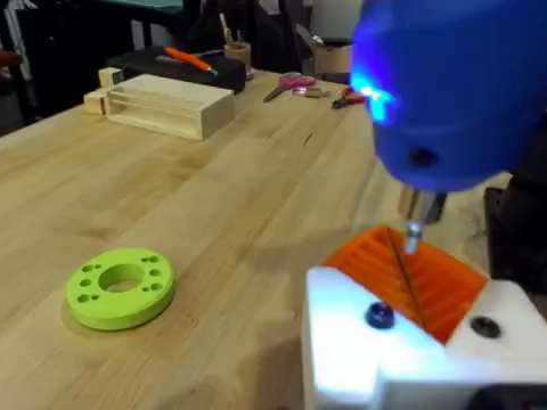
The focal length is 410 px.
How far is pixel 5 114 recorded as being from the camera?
2767mm

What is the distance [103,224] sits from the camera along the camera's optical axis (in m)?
0.468

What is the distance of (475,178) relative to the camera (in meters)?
0.091

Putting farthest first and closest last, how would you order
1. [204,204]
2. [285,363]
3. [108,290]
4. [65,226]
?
1. [204,204]
2. [65,226]
3. [108,290]
4. [285,363]

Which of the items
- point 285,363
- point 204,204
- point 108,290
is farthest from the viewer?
point 204,204

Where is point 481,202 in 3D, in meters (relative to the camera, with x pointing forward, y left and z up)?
(0.550, -0.280, 0.004)

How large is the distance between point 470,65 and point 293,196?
1.518 ft

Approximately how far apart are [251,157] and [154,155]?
142mm

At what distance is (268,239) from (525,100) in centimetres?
38.7

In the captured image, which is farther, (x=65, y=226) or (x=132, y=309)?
(x=65, y=226)

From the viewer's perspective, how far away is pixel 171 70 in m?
0.783

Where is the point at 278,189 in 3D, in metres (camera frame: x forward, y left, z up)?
(0.551, -0.007, 0.020)

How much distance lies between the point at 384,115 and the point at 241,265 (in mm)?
344

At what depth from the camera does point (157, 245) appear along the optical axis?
44.1 cm

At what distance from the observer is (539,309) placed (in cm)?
38.4

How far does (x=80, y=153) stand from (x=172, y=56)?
328mm

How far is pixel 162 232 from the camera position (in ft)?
1.511

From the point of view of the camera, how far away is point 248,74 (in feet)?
3.119

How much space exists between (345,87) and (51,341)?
79.8 cm

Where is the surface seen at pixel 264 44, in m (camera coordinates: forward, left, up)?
(1.591, 0.032, 0.610)

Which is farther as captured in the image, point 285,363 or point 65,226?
point 65,226

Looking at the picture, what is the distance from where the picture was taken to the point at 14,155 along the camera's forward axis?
59.7 centimetres

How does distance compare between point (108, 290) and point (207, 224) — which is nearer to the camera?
point (108, 290)
